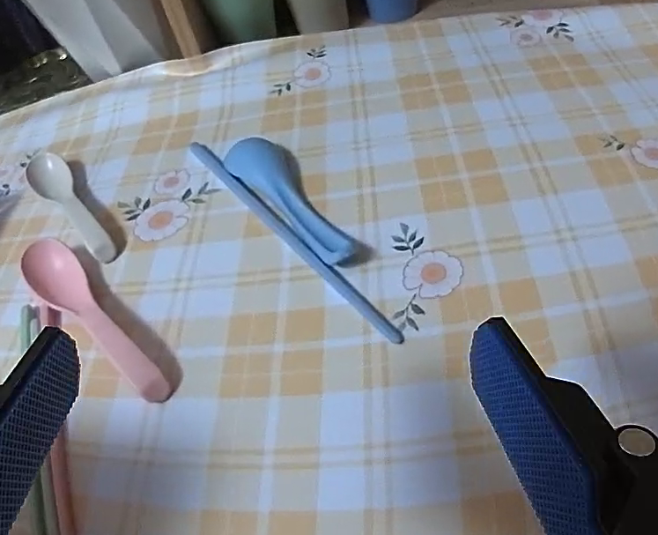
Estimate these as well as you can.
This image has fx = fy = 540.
[request] how far point (25, 409) from point (524, 360)
Measure in centimeters. Round it.
[reply] About 9 centimetres
[request] If I drew a straight line from point (181, 437) to point (59, 110), how long would it be in centimeters? Round it.
[reply] About 38 centimetres
[request] Tell me the distance between the camera and point (524, 360). Measure in centimeters. Round it.
[reply] About 10 centimetres
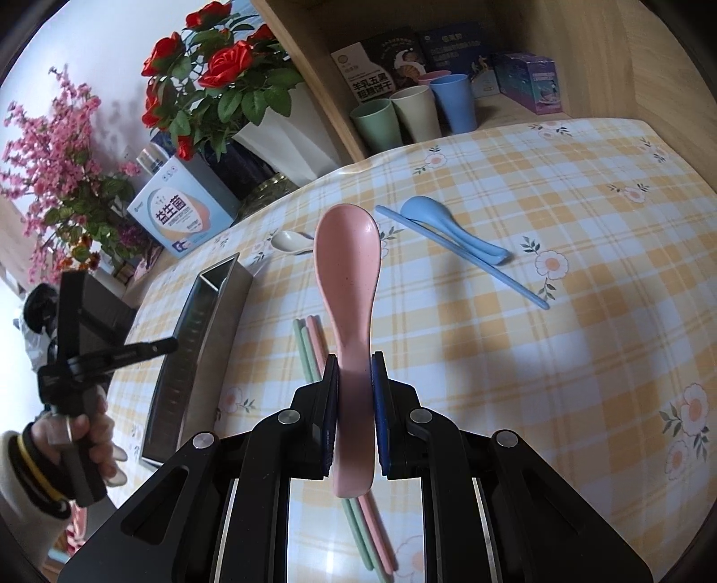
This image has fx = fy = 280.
[request] how far point (326, 121) from point (303, 485)
Measure in centimeters. Round it.
[reply] About 47 centimetres
[request] If I drew a straight line from point (558, 288) to point (533, 325), how long would it be in centimeters? Round it.
[reply] About 4 centimetres
[request] Tell me the distance between the camera and point (533, 325). Measure in centimeters. Round it.
[reply] About 17 centimetres
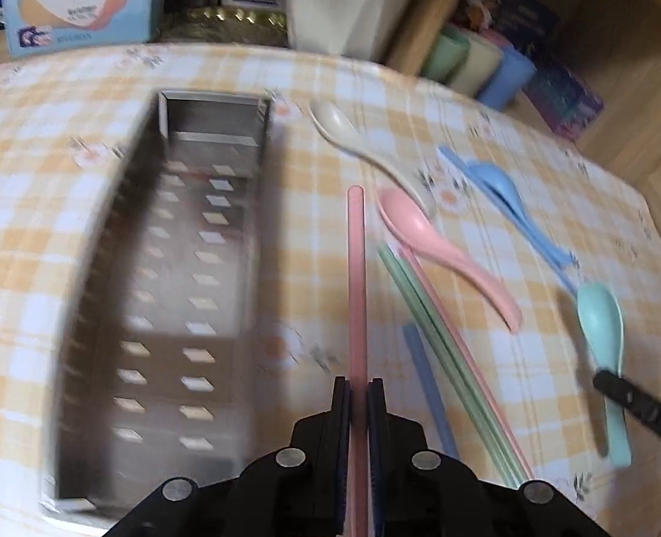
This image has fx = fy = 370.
[request] how far point (552, 444) from point (545, 180)
Measure in centimeters. Round it.
[reply] About 33 centimetres
[request] If I drew a straight line from point (587, 337) to point (120, 411), how long would it be in centimeters? Round it.
[reply] About 32 centimetres
[request] Tell me the distance between the camera and point (271, 27). Measure in centimeters. Round it.
[reply] About 50 centimetres
